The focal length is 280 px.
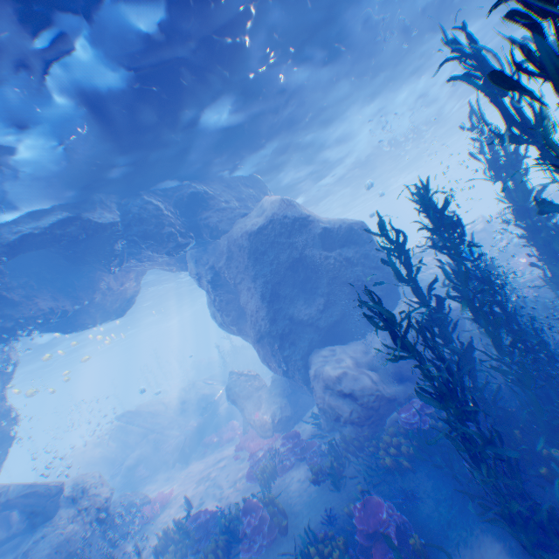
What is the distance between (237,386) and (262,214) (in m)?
9.92

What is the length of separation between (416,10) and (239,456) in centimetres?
2044

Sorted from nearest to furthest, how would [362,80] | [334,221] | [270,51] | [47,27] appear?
[47,27] → [270,51] → [334,221] → [362,80]

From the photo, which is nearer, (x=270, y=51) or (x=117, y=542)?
(x=270, y=51)

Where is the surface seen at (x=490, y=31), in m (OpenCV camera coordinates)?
(10.95, -12.91, 14.52)

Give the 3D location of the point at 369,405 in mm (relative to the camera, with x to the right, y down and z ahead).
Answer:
(2974, 4152, 9195)

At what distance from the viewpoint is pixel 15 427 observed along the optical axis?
44.0 ft

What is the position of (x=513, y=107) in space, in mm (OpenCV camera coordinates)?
(3745, -2751, 4480)

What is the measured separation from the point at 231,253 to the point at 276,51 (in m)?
7.50

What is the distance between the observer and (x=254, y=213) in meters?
12.7

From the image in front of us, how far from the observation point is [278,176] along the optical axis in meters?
17.9

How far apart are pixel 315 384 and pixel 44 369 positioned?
43.2 metres

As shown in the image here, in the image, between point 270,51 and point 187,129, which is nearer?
point 270,51

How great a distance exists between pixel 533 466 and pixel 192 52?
12.7 m

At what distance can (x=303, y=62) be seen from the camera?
9609 mm

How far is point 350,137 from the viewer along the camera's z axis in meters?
18.1

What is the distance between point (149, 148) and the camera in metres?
9.59

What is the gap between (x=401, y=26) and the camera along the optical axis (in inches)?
415

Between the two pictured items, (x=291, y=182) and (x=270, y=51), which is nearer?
(x=270, y=51)

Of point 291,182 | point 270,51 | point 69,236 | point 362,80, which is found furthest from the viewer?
point 291,182

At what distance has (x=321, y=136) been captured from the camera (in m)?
15.8

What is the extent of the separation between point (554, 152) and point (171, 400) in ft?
103

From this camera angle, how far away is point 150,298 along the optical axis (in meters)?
31.3
